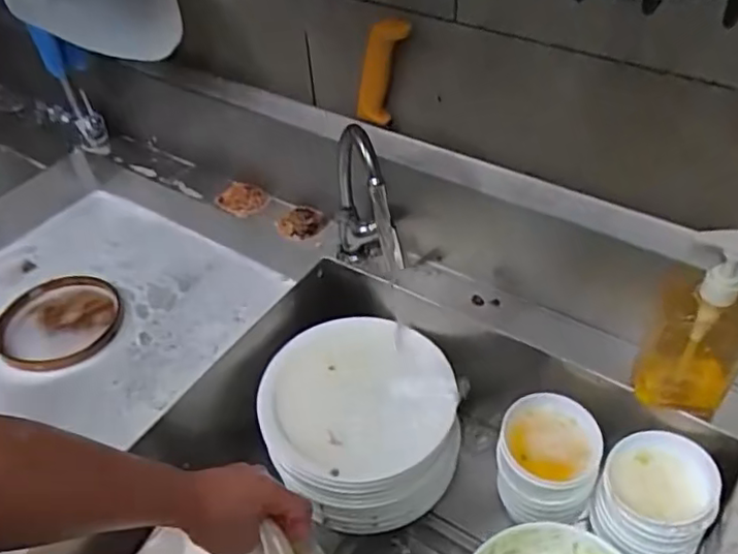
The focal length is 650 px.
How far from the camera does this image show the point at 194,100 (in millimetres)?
975

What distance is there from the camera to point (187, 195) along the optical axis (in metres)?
1.028

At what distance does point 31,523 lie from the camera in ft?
1.590

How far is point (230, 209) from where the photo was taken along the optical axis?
98.5 centimetres

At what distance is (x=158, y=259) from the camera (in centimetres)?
105.2

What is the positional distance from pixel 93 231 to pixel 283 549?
2.317ft

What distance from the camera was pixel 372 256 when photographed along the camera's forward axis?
877 millimetres

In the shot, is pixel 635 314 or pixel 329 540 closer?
pixel 635 314

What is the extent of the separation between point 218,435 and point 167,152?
1.587ft

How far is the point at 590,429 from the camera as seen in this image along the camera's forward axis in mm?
716

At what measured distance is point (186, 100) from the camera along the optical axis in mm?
988

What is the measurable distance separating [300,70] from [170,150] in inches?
11.01

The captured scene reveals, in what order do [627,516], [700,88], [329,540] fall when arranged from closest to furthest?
[700,88]
[627,516]
[329,540]

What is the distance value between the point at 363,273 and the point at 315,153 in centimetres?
19.7

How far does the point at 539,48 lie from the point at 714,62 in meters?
0.164

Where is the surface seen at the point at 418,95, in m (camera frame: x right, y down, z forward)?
(0.057, -0.208, 0.745)

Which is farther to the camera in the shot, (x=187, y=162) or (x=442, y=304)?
(x=187, y=162)

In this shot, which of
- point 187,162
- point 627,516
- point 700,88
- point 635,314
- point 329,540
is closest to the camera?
point 700,88

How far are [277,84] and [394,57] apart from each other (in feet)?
1.192

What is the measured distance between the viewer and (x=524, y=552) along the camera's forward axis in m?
0.666

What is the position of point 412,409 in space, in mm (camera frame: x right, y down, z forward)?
(52, 159, 778)

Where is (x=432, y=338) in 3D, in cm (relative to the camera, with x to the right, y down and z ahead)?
(8.4, 8.1, 85.0)

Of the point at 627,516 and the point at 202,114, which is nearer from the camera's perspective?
the point at 627,516
